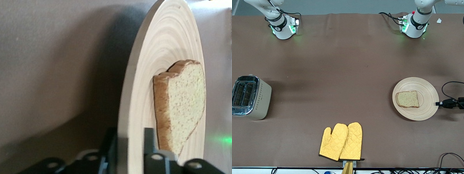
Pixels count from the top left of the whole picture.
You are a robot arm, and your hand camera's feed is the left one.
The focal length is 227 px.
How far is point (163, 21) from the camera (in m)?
0.248
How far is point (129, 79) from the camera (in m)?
0.160
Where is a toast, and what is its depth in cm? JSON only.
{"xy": [181, 103], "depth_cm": 29.3}
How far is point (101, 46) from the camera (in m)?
0.213
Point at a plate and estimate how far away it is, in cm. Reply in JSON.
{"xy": [161, 38], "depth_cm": 25.4}
